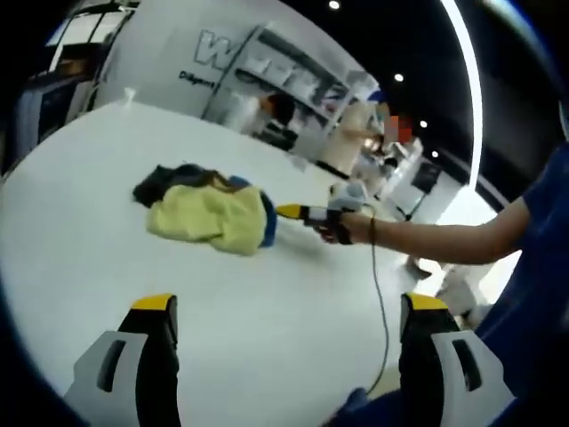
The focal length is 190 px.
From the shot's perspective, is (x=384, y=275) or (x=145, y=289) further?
(x=384, y=275)

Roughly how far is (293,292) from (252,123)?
144.8cm

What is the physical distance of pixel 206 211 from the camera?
306 mm

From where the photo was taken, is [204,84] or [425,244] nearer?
[425,244]

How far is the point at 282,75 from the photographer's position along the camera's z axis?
5.844ft

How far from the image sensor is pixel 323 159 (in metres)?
1.597

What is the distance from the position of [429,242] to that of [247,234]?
35.5 cm

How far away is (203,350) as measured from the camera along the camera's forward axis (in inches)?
5.95

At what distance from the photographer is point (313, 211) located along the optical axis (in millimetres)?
396

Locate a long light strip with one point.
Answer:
(470, 81)

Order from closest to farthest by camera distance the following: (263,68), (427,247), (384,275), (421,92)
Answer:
(427,247) → (384,275) → (263,68) → (421,92)

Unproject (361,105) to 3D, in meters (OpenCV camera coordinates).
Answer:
(0.631, -0.945, 1.369)

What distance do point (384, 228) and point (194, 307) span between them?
368mm

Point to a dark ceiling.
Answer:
[419,36]

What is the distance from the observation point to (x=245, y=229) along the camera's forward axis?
1.034 ft

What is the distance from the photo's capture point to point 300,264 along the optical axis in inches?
14.64

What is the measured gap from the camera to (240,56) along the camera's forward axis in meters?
1.424

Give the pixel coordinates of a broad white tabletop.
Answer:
(80, 267)

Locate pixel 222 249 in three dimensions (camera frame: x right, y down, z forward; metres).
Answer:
(-0.106, 0.057, 0.288)

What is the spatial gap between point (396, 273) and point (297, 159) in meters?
0.862
